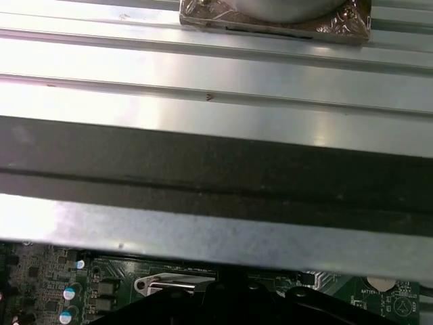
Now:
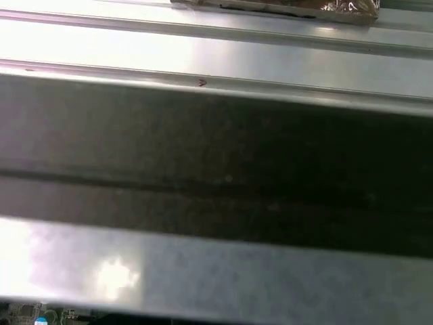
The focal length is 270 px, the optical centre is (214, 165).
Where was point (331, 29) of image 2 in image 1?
[327, 48]
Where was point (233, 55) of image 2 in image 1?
[237, 72]
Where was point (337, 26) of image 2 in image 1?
[333, 46]
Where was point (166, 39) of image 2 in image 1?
[176, 58]
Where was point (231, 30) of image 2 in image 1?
[234, 50]
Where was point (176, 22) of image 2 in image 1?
[185, 42]
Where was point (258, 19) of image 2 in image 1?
[260, 40]
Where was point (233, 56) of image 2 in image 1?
[238, 73]
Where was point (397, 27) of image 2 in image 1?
[387, 46]
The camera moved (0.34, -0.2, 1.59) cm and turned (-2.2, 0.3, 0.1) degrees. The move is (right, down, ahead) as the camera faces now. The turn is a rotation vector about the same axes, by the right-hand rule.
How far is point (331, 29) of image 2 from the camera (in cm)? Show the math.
Same point in image 1: (327, 48)
Lens distortion: small
With the camera's turn undone = (327, 48) rotated by (2.2, -0.3, -0.1) degrees = (327, 36)
Disparity in y = 36 - 29 = 7 px, too small to triangulate
Depth ≈ 20.7 cm
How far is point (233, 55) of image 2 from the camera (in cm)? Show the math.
Same point in image 1: (237, 72)
Lens distortion: small
With the camera's turn undone = (237, 72) rotated by (2.2, -0.3, -0.1) degrees = (236, 60)
Disparity in y = 60 - 55 = 5 px, too small to triangulate
Depth ≈ 20.6 cm
